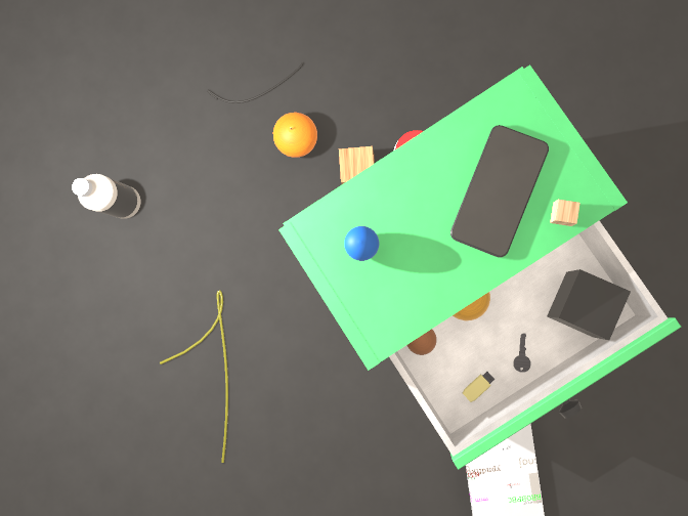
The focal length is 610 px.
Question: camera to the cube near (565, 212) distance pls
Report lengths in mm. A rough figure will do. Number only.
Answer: 666

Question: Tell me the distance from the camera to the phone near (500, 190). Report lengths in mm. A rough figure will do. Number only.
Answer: 691

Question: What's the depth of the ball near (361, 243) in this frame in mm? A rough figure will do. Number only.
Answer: 671

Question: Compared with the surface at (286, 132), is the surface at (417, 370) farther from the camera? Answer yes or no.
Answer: No

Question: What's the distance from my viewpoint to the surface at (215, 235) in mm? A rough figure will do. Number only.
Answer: 1198

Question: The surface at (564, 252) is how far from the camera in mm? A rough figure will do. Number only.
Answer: 790

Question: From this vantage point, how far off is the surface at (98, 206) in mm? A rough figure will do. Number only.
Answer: 1099

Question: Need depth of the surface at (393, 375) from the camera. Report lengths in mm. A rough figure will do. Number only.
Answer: 1143

